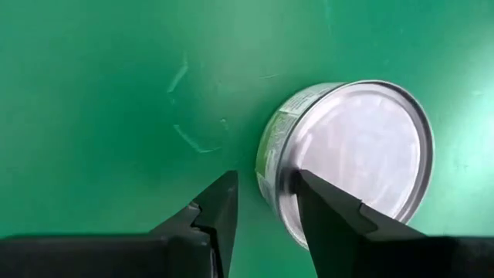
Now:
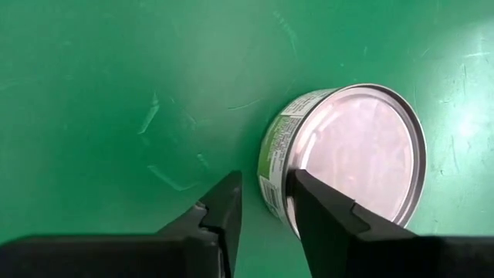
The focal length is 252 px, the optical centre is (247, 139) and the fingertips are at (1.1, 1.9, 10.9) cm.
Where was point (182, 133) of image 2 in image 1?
[208, 96]
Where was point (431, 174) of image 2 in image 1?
[453, 170]
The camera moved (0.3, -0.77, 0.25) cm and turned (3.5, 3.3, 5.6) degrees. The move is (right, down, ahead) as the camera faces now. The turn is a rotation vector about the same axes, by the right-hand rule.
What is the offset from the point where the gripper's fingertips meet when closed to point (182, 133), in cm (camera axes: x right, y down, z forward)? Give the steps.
Match in image 1: (208, 96)
Lens distortion: small
Corrected for the turn = (208, 96) rotated by (-3.5, -3.3, -5.6) degrees = (190, 116)
Parallax in y = 116 - 133 = -17 px
Pixels from centre = 116 - 139 = -23 px
Depth = (focal length * move down - pixels from centre * move ahead) / parallax = (252 * (-0.77) - (-23) * 0.25) / (-17) = (-194.04 - (-5.75)) / (-17) = -188.29 / (-17) = 11.1 cm
Right of the camera = (x - centre x) * depth / focal length = (182 - 247) * 11.1 / 252 = -2.9 cm
Down from the camera = (y - centre y) * depth / focal length = (133 - 139) * 11.1 / 252 = -0.3 cm
Offset = (right, down, depth) - fingertips = (-2.9, -0.3, 11.1) - (1.1, 1.9, 10.9) = (-4.0, -2.2, 0.2) cm
Between the fingers? no
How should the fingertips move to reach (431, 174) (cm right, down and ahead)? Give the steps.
Match in image 1: (453, 170)
Lens distortion: small, but the point shifts too little to triangulate reliably
Depth by eye ≈ 16.8 cm
Right of the camera ≈ 12.5 cm
Down from the camera ≈ 2.4 cm
Offset = (right, down, depth) - fingertips = (12.5, 2.4, 16.8) - (1.1, 1.9, 10.9) = (11.4, 0.5, 5.9) cm
Between the fingers? no
